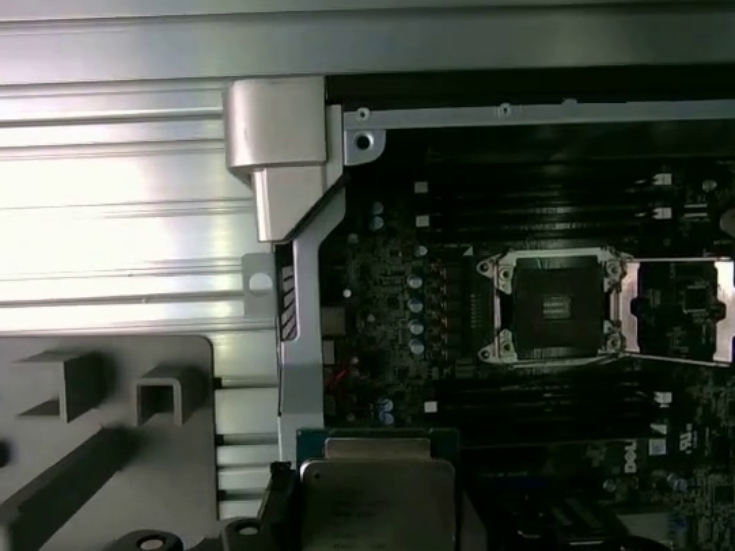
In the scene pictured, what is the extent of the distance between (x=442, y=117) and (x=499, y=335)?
18.9 centimetres

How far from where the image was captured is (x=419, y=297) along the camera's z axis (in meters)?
0.342

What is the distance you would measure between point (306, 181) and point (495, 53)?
0.230 metres

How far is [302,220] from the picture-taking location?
0.641 feet

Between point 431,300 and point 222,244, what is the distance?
14.1cm

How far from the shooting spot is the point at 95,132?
1.136ft

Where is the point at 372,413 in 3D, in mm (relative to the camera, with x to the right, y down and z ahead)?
(3, 88, 341)

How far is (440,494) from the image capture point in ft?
0.463

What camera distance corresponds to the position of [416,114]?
0.191 meters

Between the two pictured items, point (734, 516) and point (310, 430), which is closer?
point (310, 430)

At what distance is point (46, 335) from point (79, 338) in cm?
2.3

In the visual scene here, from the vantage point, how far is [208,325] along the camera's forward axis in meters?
0.354

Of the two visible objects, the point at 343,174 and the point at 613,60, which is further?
the point at 613,60

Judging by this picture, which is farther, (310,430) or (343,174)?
(343,174)

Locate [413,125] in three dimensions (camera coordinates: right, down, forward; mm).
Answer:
(16, -52, 191)

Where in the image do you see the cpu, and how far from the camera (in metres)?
(375, 528), 0.139 metres

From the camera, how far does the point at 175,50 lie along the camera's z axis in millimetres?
348

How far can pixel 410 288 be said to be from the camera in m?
0.341
